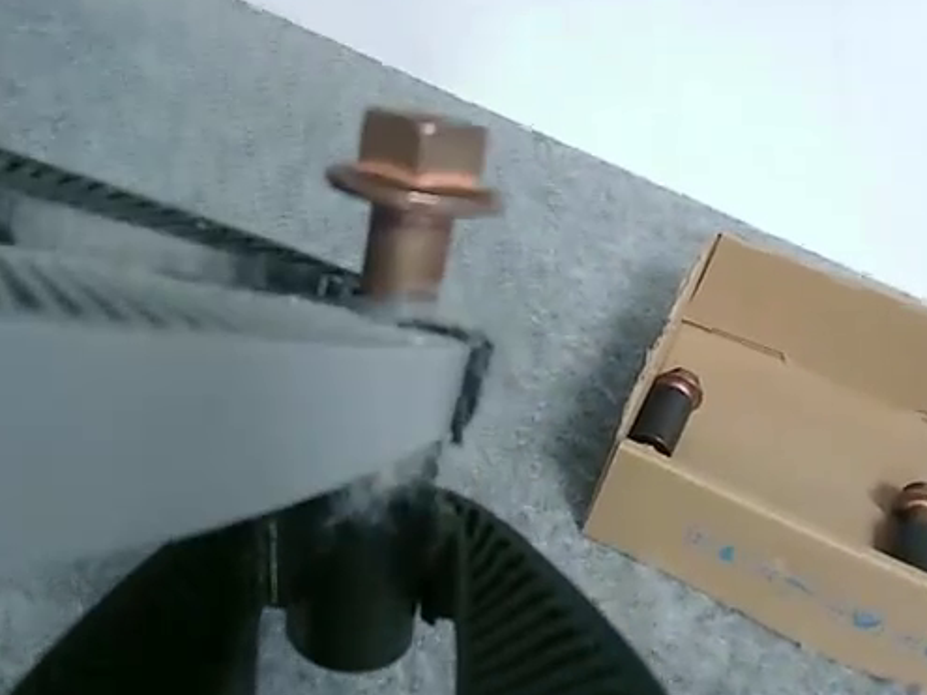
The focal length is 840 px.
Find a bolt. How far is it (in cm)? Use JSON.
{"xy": [416, 167], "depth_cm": 10.4}
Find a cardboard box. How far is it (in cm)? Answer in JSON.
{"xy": [841, 386], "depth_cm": 39.3}
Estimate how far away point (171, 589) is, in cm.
10.0
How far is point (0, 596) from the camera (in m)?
0.268
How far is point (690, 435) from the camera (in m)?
0.361
